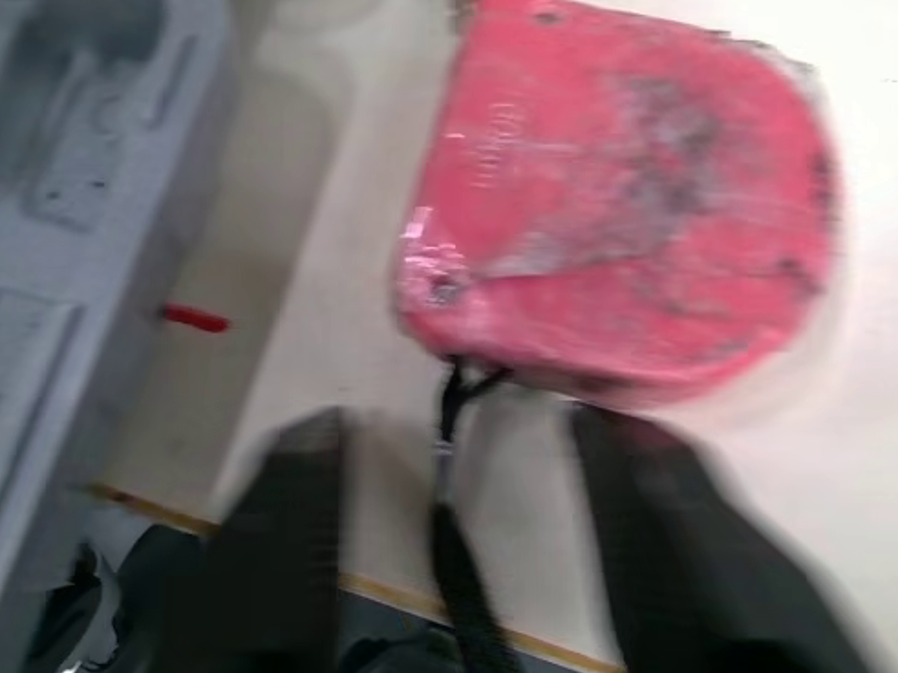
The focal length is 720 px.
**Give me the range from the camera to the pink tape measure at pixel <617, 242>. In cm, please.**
about 8.8 cm

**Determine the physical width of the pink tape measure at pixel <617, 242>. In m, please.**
about 0.054 m

